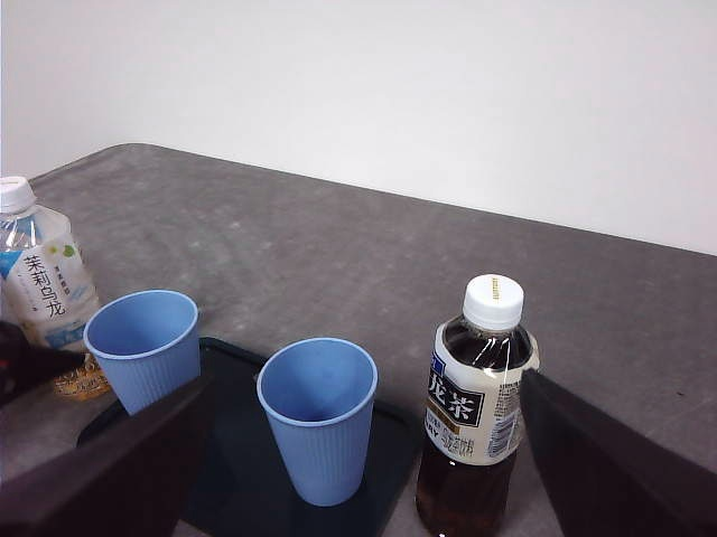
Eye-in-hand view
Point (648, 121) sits 62.2 centimetres from the camera.
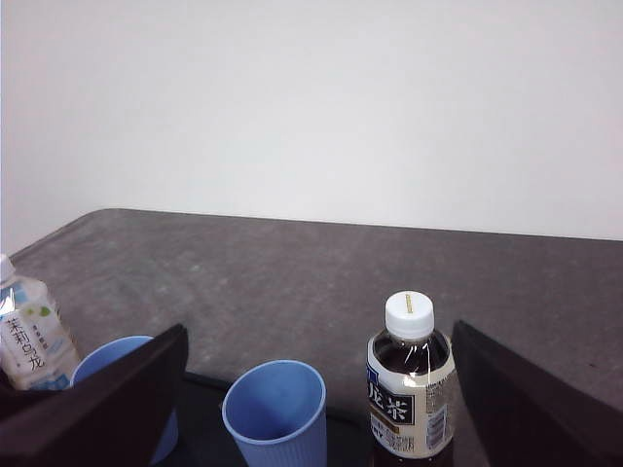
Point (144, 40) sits 79.0 centimetres from the camera.
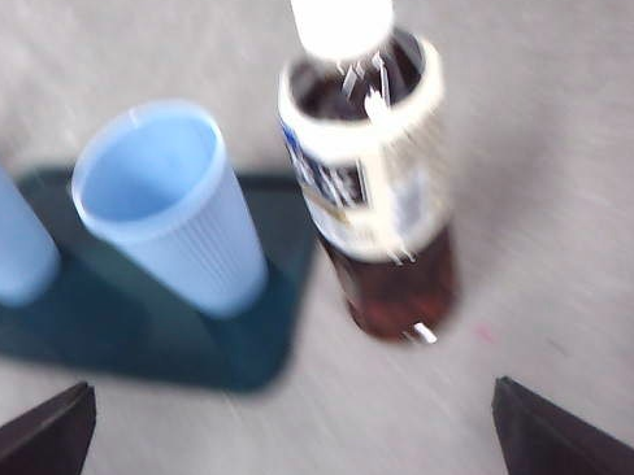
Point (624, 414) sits 28.8 centimetres from the camera.
